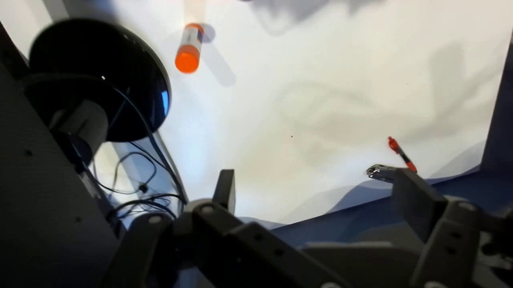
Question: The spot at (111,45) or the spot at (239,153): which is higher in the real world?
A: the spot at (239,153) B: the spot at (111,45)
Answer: B

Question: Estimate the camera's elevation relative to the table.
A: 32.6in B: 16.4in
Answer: B

